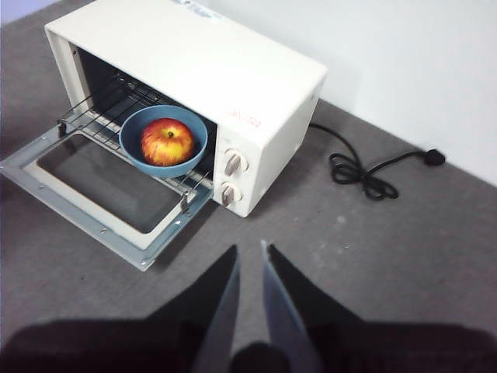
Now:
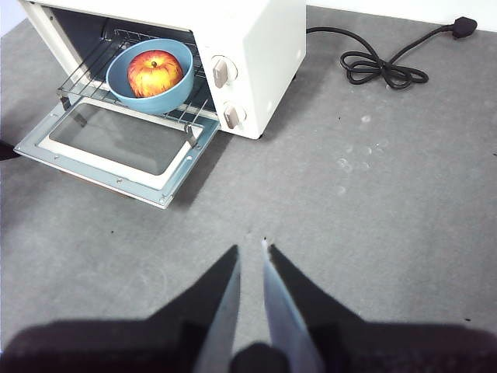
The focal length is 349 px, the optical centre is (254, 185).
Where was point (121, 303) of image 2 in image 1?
hidden
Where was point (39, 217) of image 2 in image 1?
[6, 245]
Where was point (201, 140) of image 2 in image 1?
[193, 206]
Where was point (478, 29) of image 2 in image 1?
[446, 162]
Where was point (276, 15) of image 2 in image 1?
[292, 124]
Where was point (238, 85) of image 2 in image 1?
[244, 176]
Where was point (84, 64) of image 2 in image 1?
[91, 98]
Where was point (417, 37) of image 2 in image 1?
[395, 154]
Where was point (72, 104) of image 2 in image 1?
[68, 132]
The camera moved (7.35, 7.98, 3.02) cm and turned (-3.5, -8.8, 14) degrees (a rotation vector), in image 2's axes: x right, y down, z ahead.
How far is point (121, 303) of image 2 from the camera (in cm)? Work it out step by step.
In image 1: hidden, so can't triangulate
Depth ≈ 44.4 cm
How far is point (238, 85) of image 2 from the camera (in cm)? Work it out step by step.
In image 1: (244, 176)
Lens distortion: small
Corrected for the turn = (244, 176) rotated by (3.5, 8.8, -14) degrees = (293, 151)
Parallax in y = 151 − 85 = 66 px
Pixels from centre = 151 − 185 = -34 px
Depth = (focal length × move down − pixels from centre × move ahead) / parallax = (349 × 7.98 − (-34) × 3.02) / 66 = (2785.02 − (-102.68)) / 66 = 2887.7 / 66 = 43.8 cm
